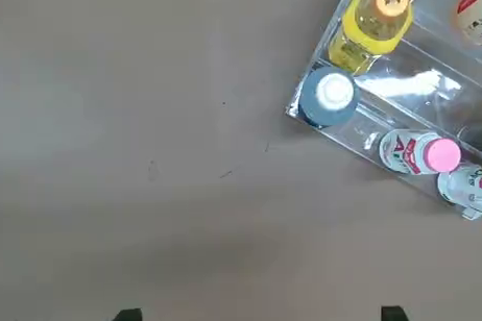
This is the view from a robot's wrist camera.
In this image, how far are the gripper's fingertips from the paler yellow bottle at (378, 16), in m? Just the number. 0.281
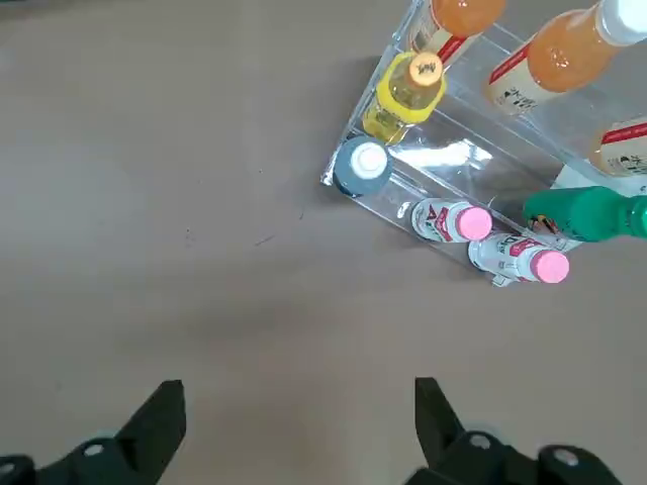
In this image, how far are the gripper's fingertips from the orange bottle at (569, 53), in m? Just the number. 0.325
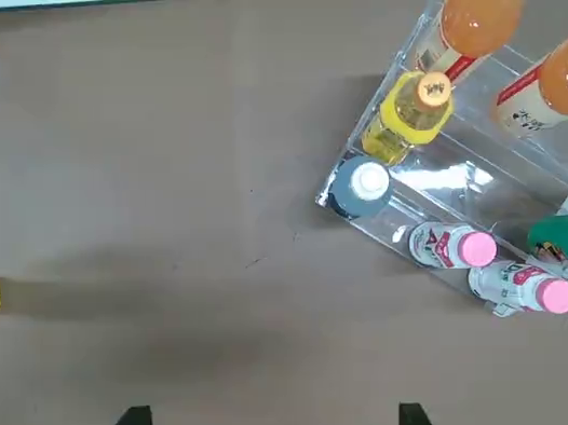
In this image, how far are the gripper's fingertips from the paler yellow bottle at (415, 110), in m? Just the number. 0.300
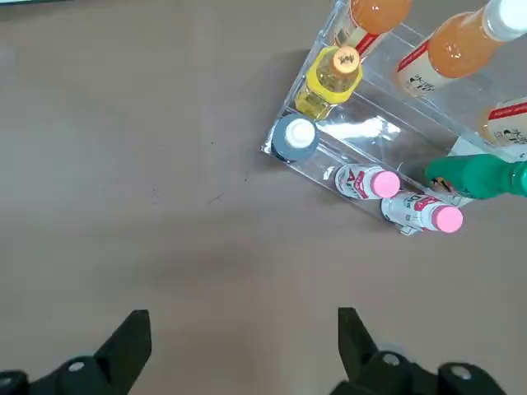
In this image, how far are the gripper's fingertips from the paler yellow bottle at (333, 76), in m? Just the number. 0.286
